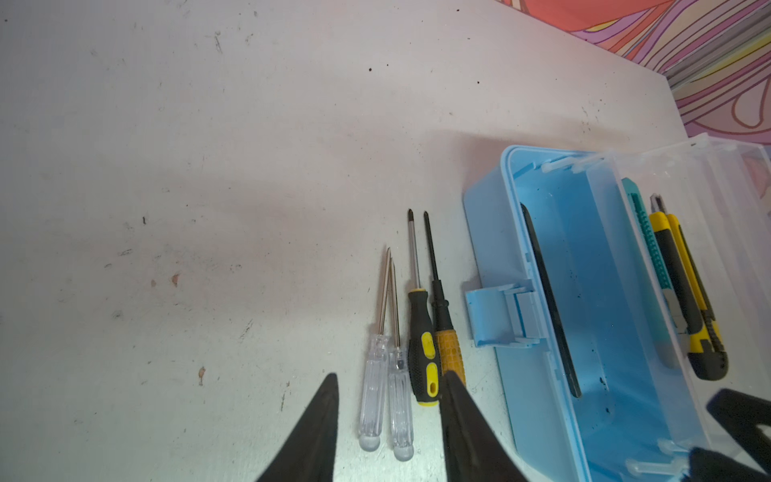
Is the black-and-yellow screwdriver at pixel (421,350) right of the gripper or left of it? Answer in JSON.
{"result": "right"}
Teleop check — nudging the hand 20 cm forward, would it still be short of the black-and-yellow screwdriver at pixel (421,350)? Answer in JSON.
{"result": false}
